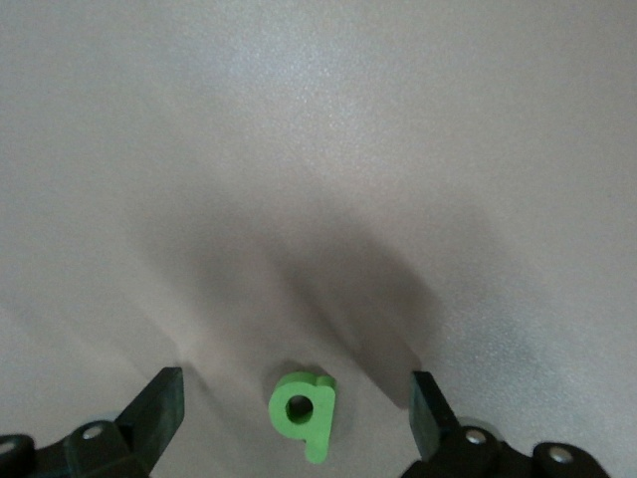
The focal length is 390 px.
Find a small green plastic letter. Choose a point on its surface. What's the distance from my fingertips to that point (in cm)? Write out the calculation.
Where the fingertips would meet: at (297, 389), depth ~ 16.4 cm
Small green plastic letter: at (304, 395), depth ~ 15.0 cm
Ahead = object depth - fingertip depth = 15.0 - 16.4 = -1.4 cm
Right of the fingertips ~ 0.3 cm
Down from the fingertips ~ -0.3 cm
Straight-line distance = sqrt(ahead**2 + right**2 + down**2) = sqrt((-1.4)**2 + 0.3**2 + (-0.3)**2) = 1.5 cm
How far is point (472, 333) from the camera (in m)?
0.142
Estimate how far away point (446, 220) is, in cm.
13.7
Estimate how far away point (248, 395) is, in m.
0.151
